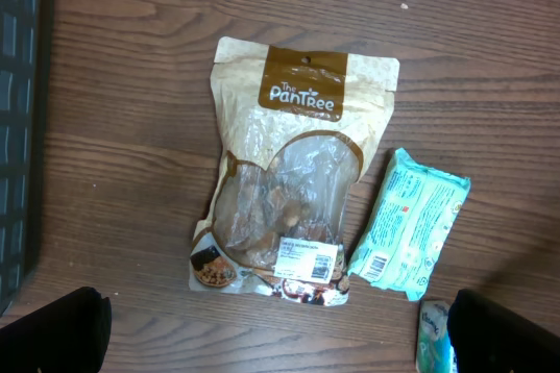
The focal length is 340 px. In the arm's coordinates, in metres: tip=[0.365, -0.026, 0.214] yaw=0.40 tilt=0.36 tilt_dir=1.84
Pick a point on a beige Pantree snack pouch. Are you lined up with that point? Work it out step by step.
Beige Pantree snack pouch: at (305, 102)
Spot straight below the gripper: (256, 204)
Gap right in the picture ≈ 0.040 m
Gap up in the picture ≈ 0.085 m
Picture right, in the arm's axes = (cos(yaw), sin(yaw)) = (cos(0.40), sin(0.40)) = (0.921, 0.389)
Picture up, in the arm's axes = (-sin(yaw), cos(yaw)) = (-0.389, 0.921)
Move = gap right × picture right + gap up × picture up = 0.040 × (0.921, 0.389) + 0.085 × (-0.389, 0.921) = (0.004, 0.094) m
Goal = tip + move = (0.365, -0.026) + (0.004, 0.094) = (0.369, 0.068) m
Distance to move = √(0.004² + 0.094²) = 0.094 m
Lined up (within 0.02 m)? 0.094 ≥ 0.02, so no
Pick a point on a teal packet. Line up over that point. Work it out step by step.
Teal packet: at (423, 193)
Spot straight below the gripper: (256, 204)
Gap right in the picture ≈ 0.145 m
Gap up in the picture ≈ 0.010 m
Picture right, in the arm's axes = (cos(yaw), sin(yaw)) = (cos(0.40), sin(0.40)) = (0.921, 0.389)
Picture up, in the arm's axes = (-sin(yaw), cos(yaw)) = (-0.389, 0.921)
Move = gap right × picture right + gap up × picture up = 0.145 × (0.921, 0.389) + 0.010 × (-0.389, 0.921) = (0.130, 0.066) m
Goal = tip + move = (0.365, -0.026) + (0.130, 0.066) = (0.495, 0.040) m
Distance to move = √(0.130² + 0.066²) = 0.146 m
Already lined up (within 0.02 m)? 0.146 ≥ 0.02, so no
